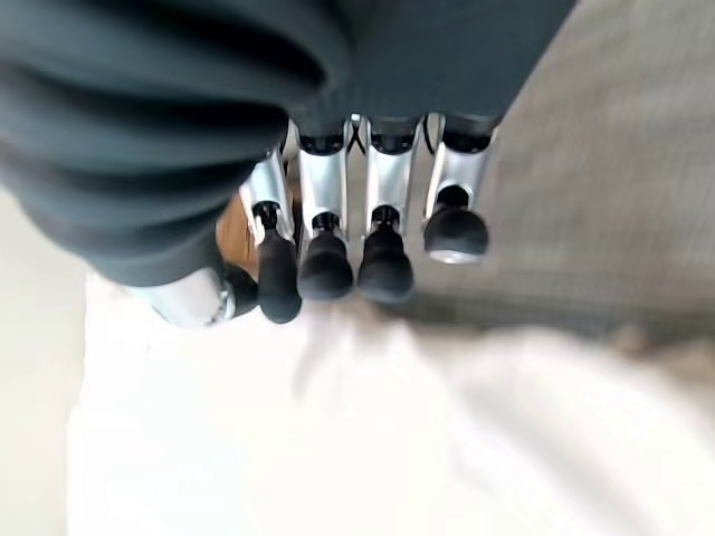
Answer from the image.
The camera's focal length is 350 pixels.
[request] Please tell me the depth of the surface at x=140, y=281 as seen from the camera. Answer in centimeters.
[reply] 8 cm
[request] Which sits closer to the camera, the surface at x=280, y=139 or the surface at x=89, y=56, in this frame?
[reply] The surface at x=89, y=56
[request] Where along the depth axis is the surface at x=467, y=63, counting from the camera? Answer in centimeters.
[reply] 7 cm
[request] From this vantage point, how far off is the surface at x=441, y=66? Answer in centimeters.
[reply] 7 cm
[request] please estimate depth for the surface at x=450, y=68
Answer in centimeters.
[reply] 7 cm
[request] Give me the depth of the surface at x=399, y=101. Answer in centimeters.
[reply] 8 cm
[request] How distant is the surface at x=399, y=101 from the surface at x=140, y=281? Answer in centimeters.
[reply] 7 cm
